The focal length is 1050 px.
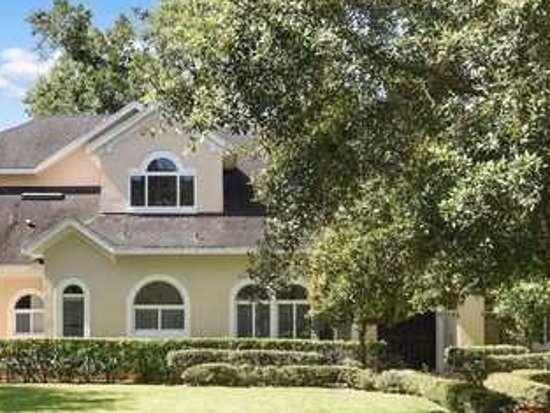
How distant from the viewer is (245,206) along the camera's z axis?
33.7m

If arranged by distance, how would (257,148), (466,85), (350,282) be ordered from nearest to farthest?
(466,85) < (257,148) < (350,282)

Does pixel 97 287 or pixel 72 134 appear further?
pixel 72 134

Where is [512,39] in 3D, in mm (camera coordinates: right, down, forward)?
(2137, -1503, 9562)

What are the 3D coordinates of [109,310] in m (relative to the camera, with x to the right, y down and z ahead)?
(-4.89, 3.07, 30.94)

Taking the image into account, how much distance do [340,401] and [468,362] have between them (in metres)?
7.92

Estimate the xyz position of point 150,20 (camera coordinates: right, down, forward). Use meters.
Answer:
(-1.85, -2.76, 15.65)

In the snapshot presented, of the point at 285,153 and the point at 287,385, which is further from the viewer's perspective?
the point at 287,385

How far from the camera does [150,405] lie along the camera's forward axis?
2181cm

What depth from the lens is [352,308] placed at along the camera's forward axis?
81.2ft

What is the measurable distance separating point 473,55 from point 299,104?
8.47ft

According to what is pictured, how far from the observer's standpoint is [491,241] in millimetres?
9723

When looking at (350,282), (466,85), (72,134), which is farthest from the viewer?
(72,134)

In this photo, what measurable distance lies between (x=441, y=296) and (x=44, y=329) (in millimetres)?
15807

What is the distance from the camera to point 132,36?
194 feet

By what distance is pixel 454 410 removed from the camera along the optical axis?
20022 millimetres

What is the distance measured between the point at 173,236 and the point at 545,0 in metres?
23.1

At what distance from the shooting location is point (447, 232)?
10069 millimetres

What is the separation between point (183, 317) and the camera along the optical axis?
31.3m

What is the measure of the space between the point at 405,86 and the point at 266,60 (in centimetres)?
167

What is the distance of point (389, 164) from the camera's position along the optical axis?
498 inches

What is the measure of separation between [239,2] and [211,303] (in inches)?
779

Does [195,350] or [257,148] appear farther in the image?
[195,350]
